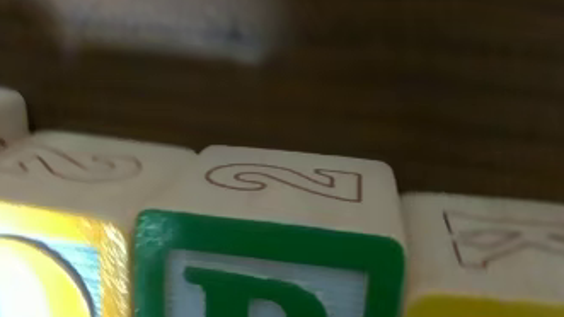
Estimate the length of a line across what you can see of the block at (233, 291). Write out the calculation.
Actual size ~ 2.9 cm
Opposite edges: (135, 281), (397, 310)
Size in pixels = sqrt((397 - 135)**2 + (310 - 281)**2) = 264 px
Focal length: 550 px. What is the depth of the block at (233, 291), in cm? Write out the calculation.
Depth = focal length * actual size / size in pixels = 550 * 2.9 / 264 = 6.0 cm
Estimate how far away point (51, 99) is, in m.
0.090
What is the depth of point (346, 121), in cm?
8.3
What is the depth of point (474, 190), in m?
0.083
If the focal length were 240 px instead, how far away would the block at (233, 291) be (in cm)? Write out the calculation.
Depth = focal length * actual size / size in pixels = 240 * 2.9 / 264 = 2.6 cm
